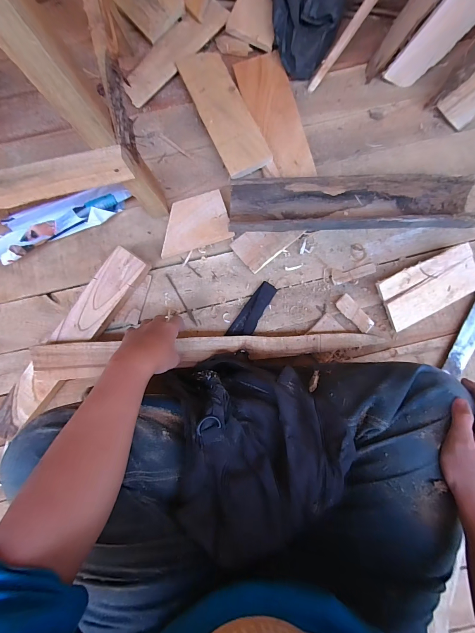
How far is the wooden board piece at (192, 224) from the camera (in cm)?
55.2
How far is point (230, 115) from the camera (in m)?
0.545
